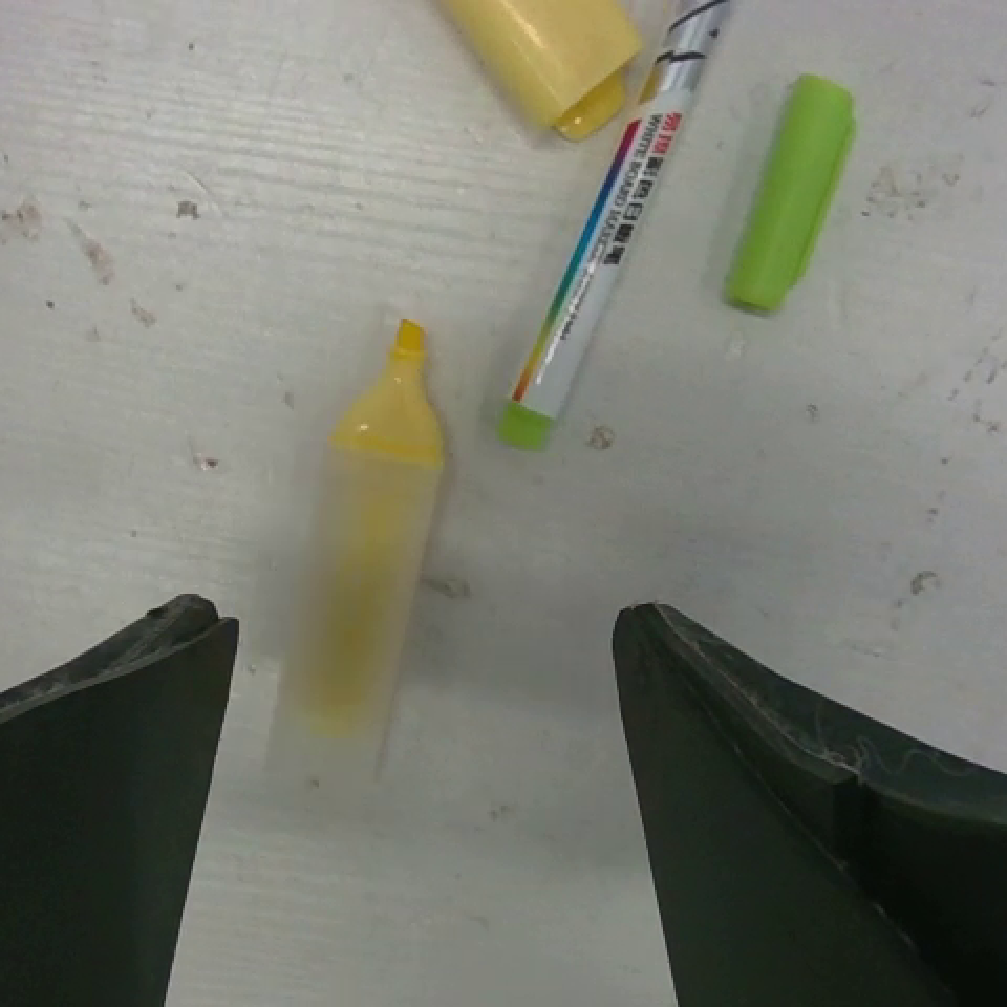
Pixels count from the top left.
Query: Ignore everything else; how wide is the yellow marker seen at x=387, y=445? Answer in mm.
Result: Just about 23 mm.
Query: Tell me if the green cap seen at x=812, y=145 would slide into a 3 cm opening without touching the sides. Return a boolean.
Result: true
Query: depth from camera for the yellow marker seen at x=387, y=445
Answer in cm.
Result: Estimated at 17.7 cm.
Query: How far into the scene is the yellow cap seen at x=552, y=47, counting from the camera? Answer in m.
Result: Close to 0.157 m.
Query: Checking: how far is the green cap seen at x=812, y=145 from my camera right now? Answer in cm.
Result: About 16.9 cm.
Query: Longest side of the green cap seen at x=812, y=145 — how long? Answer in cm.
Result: About 4.3 cm, I think.
